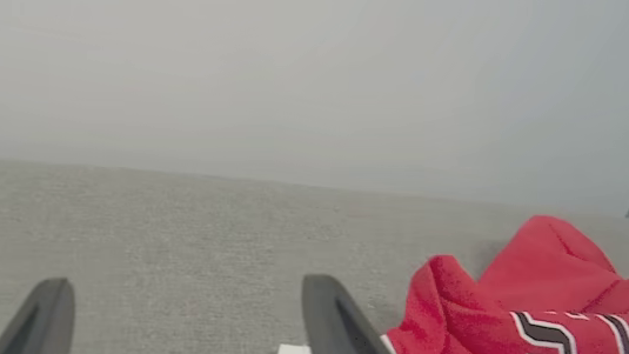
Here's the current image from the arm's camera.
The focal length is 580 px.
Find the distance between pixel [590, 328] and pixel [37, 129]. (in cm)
Approx. 55.9 centimetres.
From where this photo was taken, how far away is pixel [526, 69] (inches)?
Approx. 28.5 inches.
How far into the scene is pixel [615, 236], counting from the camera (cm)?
Approx. 52.9 centimetres.
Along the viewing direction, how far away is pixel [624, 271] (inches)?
Approx. 18.4 inches.
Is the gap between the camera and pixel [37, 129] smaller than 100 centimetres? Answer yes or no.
Yes.
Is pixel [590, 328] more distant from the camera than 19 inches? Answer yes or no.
No.
